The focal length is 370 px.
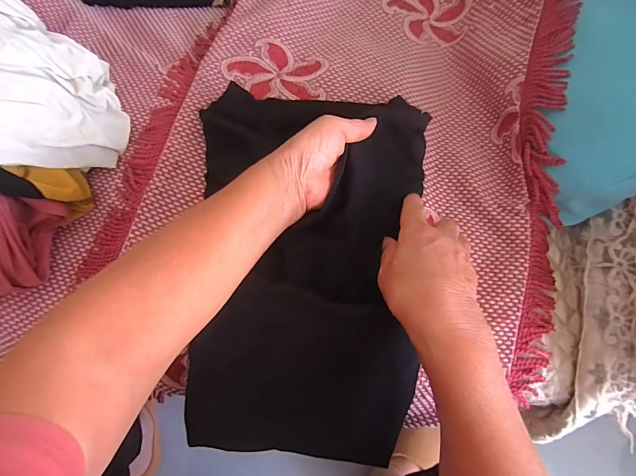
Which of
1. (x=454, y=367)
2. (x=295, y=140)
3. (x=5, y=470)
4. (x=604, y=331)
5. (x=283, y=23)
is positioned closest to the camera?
(x=5, y=470)

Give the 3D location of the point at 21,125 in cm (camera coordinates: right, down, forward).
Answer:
(-27.0, -10.3, 33.5)

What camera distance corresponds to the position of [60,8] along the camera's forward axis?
47.2cm

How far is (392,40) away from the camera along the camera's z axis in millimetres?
478

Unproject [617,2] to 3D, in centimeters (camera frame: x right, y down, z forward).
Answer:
(30.4, -23.9, 38.2)

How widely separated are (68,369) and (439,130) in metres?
0.430

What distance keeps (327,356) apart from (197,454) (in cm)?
53.4

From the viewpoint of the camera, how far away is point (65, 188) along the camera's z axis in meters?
0.361

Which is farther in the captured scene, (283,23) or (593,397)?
(283,23)

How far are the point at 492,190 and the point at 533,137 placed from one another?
0.065 metres

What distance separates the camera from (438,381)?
0.852ft

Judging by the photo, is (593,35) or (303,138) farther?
(593,35)

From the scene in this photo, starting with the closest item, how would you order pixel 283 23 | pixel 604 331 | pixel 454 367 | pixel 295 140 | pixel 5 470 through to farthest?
pixel 5 470 → pixel 454 367 → pixel 295 140 → pixel 604 331 → pixel 283 23

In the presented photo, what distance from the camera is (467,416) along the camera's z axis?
248mm

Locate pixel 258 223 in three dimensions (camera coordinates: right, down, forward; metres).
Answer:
(-0.049, -0.012, 0.303)

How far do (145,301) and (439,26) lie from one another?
524mm

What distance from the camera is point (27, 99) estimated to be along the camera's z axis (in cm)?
34.0

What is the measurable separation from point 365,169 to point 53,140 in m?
0.302

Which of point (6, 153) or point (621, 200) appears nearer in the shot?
point (6, 153)

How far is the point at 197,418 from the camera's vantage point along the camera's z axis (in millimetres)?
353

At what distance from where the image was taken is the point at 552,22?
410 mm

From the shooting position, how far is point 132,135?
407mm

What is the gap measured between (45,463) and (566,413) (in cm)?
45.1
